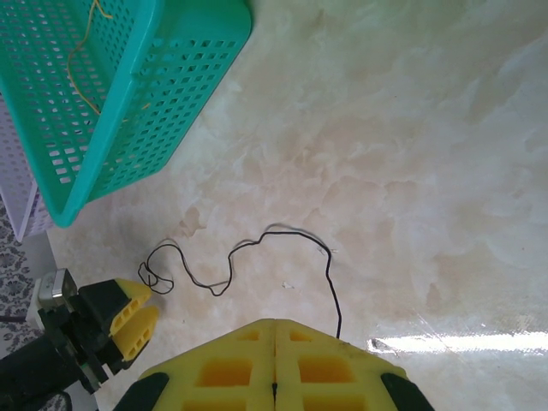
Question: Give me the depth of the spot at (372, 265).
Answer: About 22.0 cm from the camera.

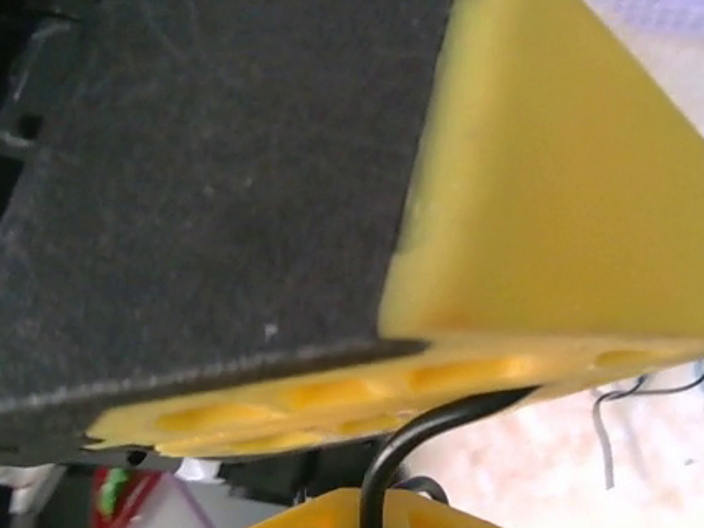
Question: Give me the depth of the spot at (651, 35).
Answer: About 47.8 cm from the camera.

